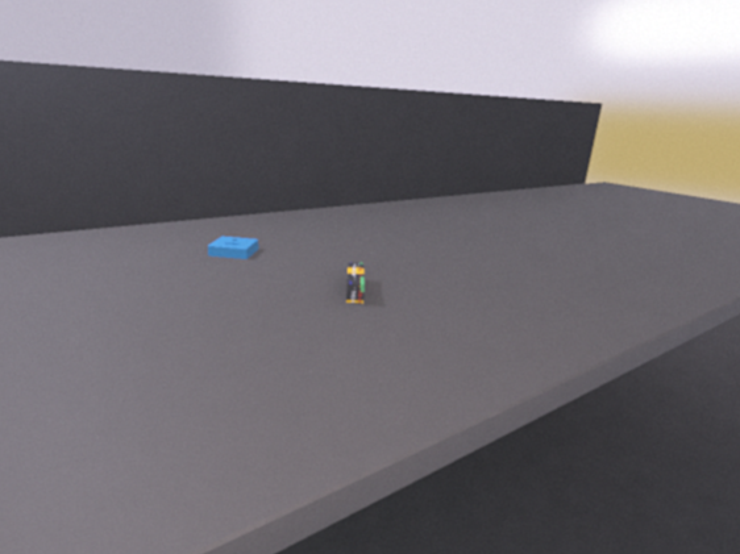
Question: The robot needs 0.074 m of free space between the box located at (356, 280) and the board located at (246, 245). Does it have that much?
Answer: Yes

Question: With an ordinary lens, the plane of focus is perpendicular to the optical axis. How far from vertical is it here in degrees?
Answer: 22

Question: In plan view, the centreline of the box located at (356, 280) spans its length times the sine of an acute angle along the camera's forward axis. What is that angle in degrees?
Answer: 88

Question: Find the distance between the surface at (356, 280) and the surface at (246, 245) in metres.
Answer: 0.219

